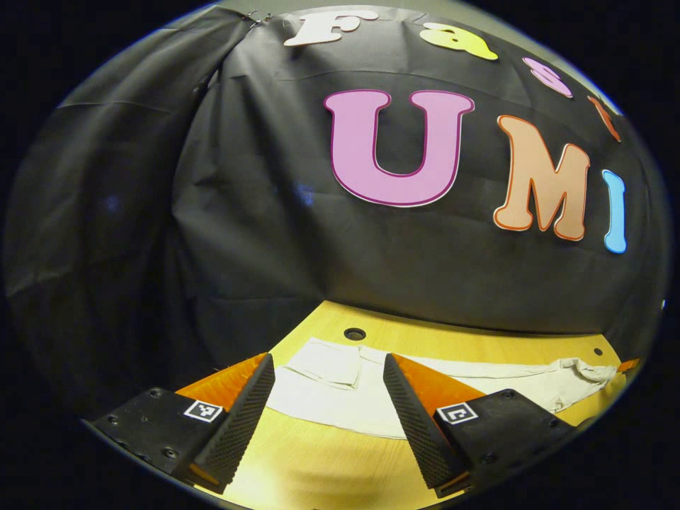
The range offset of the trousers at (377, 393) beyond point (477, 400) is 25.6 cm.
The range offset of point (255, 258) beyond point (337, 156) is 11.8 cm.
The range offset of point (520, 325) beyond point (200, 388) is 34.4 cm.
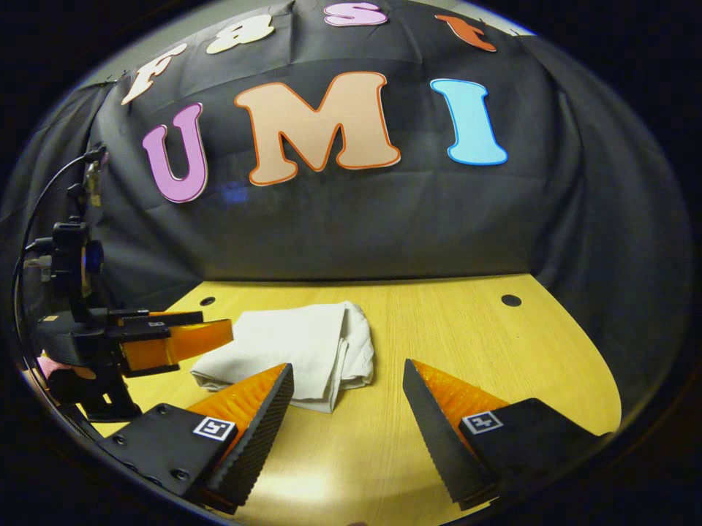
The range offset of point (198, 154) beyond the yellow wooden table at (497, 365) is 9.9 cm.
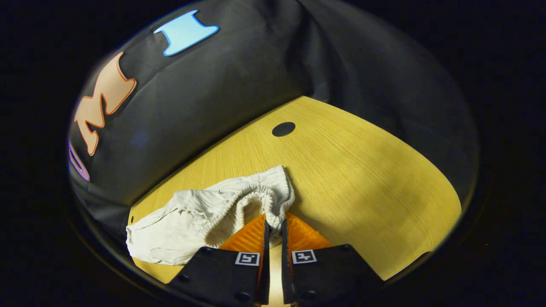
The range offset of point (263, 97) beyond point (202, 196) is 14.2 cm.
